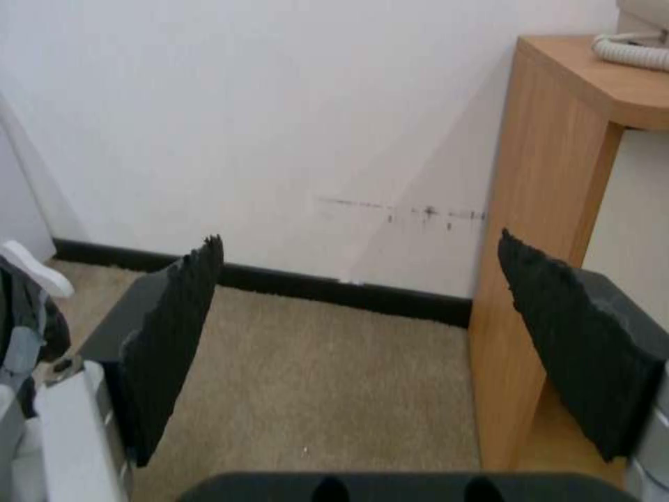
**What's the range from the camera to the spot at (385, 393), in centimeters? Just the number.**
64.5

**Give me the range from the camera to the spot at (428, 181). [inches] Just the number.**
25.6

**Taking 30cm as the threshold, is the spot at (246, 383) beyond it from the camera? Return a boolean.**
True

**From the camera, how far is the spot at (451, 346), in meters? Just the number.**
0.727

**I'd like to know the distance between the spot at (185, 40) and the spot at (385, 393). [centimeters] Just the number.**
62.2

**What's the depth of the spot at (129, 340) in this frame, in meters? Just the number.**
0.074

